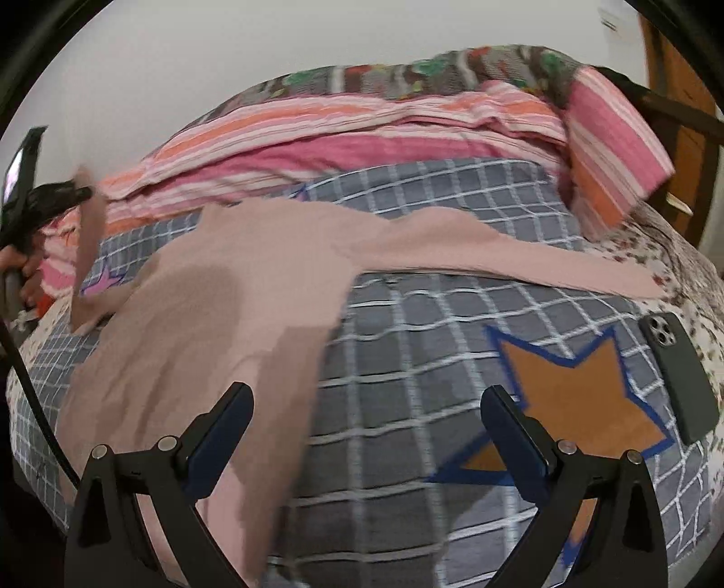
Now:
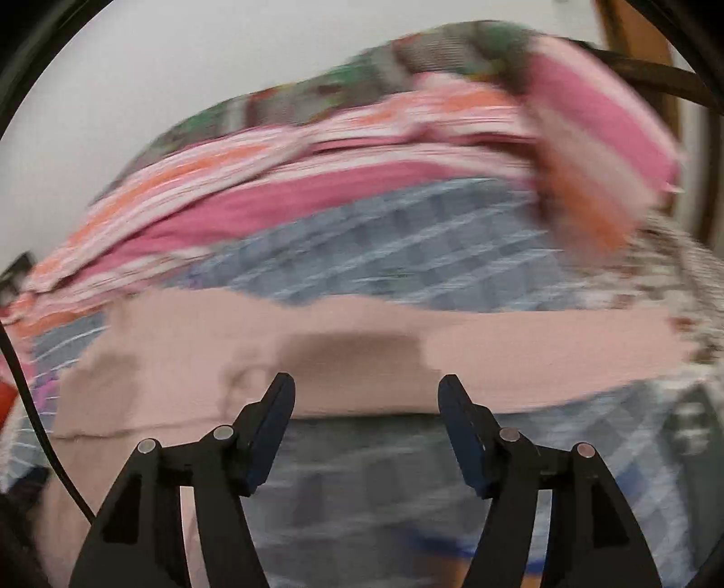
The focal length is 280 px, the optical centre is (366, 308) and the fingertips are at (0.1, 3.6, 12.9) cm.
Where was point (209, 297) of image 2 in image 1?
[318, 207]
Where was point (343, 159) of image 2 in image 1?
[431, 130]
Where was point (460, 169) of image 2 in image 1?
[511, 153]
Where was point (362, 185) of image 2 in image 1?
[444, 150]
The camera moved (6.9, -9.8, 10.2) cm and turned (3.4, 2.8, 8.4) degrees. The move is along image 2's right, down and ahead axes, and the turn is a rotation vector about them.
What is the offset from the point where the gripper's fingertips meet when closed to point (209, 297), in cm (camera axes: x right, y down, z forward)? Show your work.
Match in image 1: (318, 207)
Lens distortion: too large to triangulate
Depth by eye ≈ 28.7 cm
Right of the camera ≈ -18.2 cm
Down from the camera ≈ -1.3 cm
Offset = (right, down, depth) - fingertips = (-18.2, -1.3, 28.7) - (0.1, 3.6, 12.9) = (-18.3, -4.9, 15.8) cm
If I closed now, would that point be between the fingertips? no
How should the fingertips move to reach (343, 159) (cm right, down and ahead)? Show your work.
Match in image 1: (431, 130)
Lens distortion: too large to triangulate
Depth by eye ≈ 28.4 cm
Right of the camera ≈ -2.7 cm
Down from the camera ≈ -16.9 cm
Offset = (right, down, depth) - fingertips = (-2.7, -16.9, 28.4) - (0.1, 3.6, 12.9) = (-2.8, -20.5, 15.5) cm
If I closed now, would that point be between the fingertips? no
